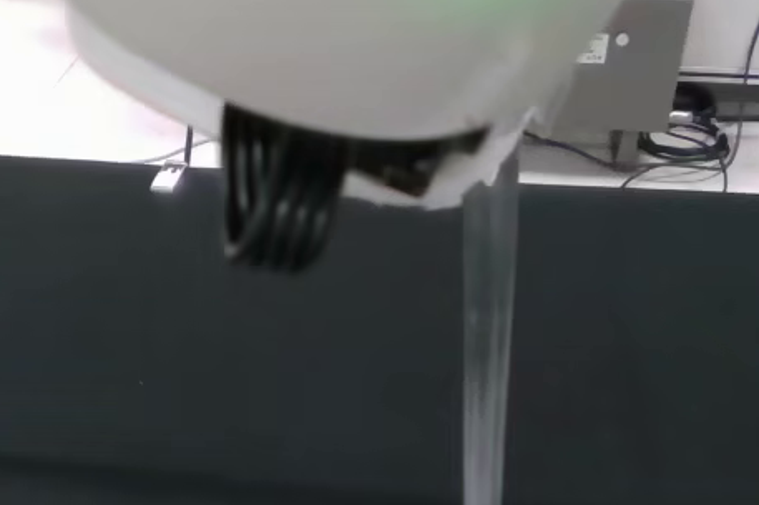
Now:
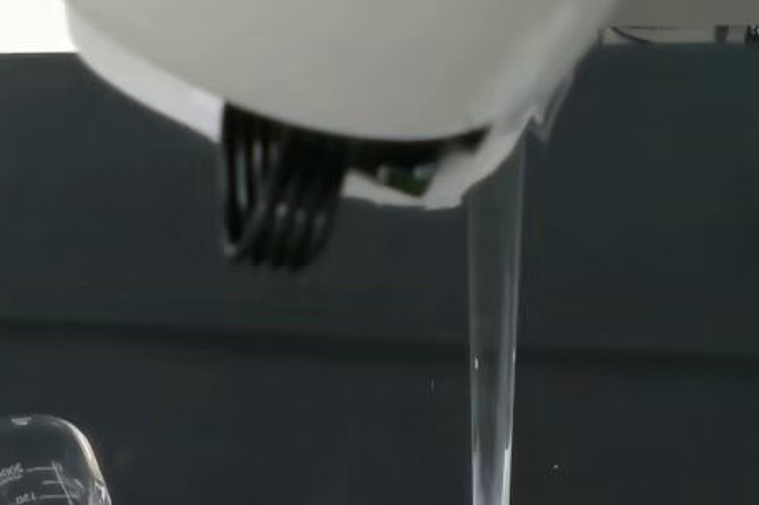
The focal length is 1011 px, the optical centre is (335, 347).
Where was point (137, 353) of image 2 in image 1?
[37, 486]
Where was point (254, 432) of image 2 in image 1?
out of view
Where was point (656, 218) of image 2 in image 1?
[551, 364]
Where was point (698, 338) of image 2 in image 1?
[587, 492]
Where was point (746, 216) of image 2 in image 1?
[634, 367]
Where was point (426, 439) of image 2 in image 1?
out of view
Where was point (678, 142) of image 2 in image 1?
[573, 287]
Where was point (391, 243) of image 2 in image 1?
[298, 377]
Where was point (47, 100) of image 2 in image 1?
out of view
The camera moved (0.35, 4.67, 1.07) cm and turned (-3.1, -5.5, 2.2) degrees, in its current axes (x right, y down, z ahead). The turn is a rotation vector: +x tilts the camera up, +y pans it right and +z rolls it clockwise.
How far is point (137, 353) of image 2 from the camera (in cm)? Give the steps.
In image 1: (37, 486)
Lens distortion: small
Corrected for the turn = (37, 486) rotated by (3.1, 5.5, -2.2) degrees = (146, 437)
Shift in y = 437 - 353 = 84 px
Pixels from centre = 437 - 347 = 90 px
Depth = (focal length · move down - pixels from centre · move ahead) / shift = (1011 · 4.67 - 90 · 1.07) / 84 = (4721.37 - 96.3) / 84 = 4625.07 / 84 = 55.1 cm
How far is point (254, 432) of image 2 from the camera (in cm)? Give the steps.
In image 1: out of view, so can't triangulate
Estimated depth ≈ 50.2 cm
